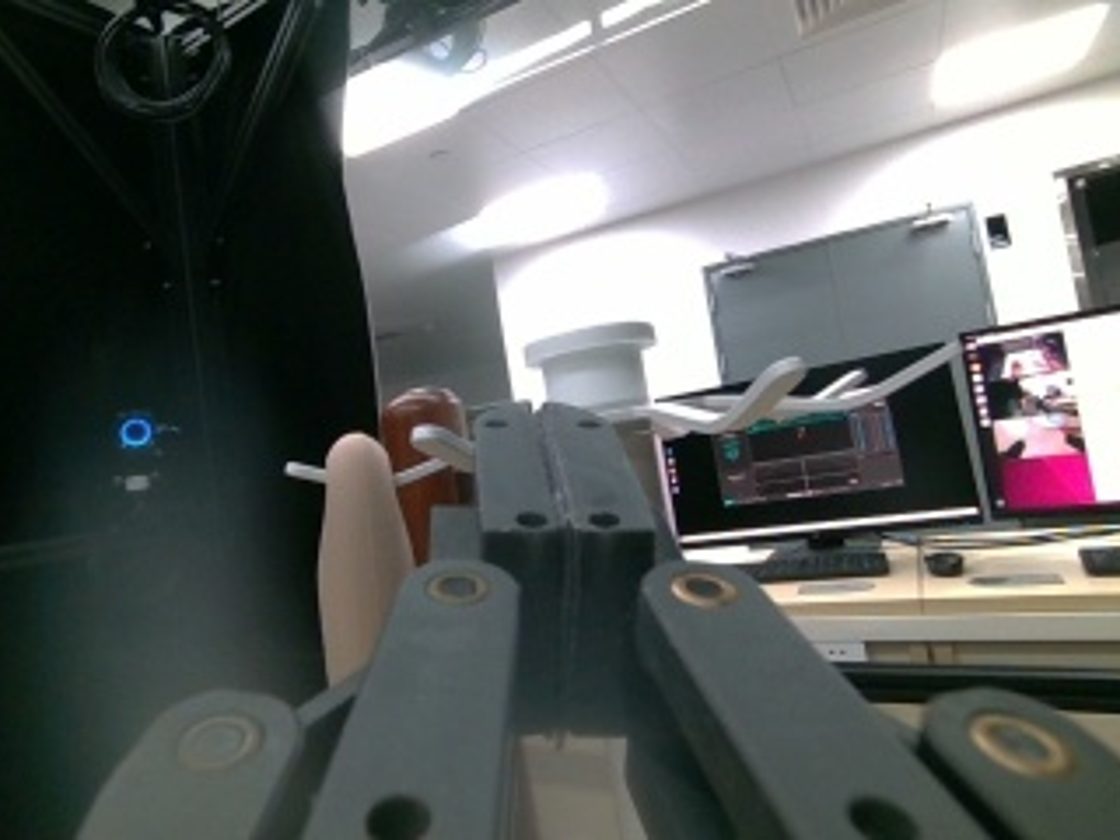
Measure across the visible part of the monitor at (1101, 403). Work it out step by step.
True size ~ 34.0 cm
Endpoints: (1086, 313), (1119, 510)
Apparent size = sqrt((1119 - 1086)**2 + (510 - 313)**2) = 200 px
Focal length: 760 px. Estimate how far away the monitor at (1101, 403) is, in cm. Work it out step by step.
Distance = focal length * true size / apparent size = 760 * 34.0 / 200 = 129.2 cm
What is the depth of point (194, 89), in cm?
136.4
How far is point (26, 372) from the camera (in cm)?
130.4
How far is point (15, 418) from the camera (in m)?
1.28
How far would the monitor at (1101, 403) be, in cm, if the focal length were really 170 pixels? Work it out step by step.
Distance = focal length * true size / apparent size = 170 * 34.0 / 200 = 28.9 cm
